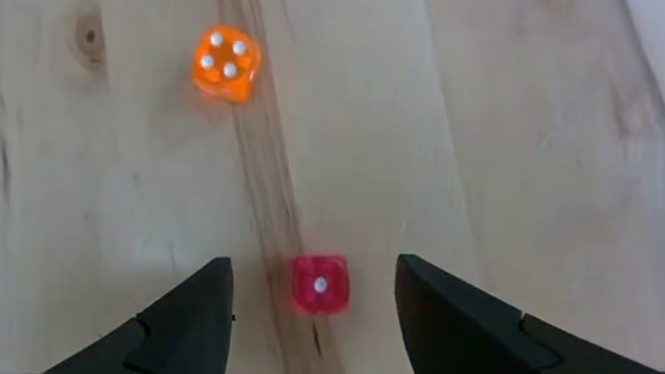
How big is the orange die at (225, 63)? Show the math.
True span ≈ 1.7 cm
Endpoints: (213, 95), (239, 30)
Span in pixels = √((239 - 213)² + (95 - 30)²) = 70 px
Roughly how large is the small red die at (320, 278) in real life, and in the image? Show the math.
True span ≈ 1.4 cm
Endpoints: (320, 255), (320, 313)
Span in pixels = 313 - 255 = 58 px
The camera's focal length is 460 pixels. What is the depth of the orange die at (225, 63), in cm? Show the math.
Distance from the camera = focal length × true span / span in pixels = 460 × 1.7 / 70 = 11.2 cm
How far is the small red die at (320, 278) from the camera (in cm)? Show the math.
Distance from the camera = focal length × true span / span in pixels = 460 × 1.4 / 58 = 11.1 cm
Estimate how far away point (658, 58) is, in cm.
12.3
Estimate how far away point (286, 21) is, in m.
0.126
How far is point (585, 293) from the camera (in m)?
0.118
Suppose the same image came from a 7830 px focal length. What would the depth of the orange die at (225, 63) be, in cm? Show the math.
Distance from the camera = focal length × true span / span in pixels = 7830 × 1.7 / 70 = 190.2 cm
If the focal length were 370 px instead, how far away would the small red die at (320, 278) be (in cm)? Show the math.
Distance from the camera = focal length × true span / span in pixels = 370 × 1.4 / 58 = 8.9 cm
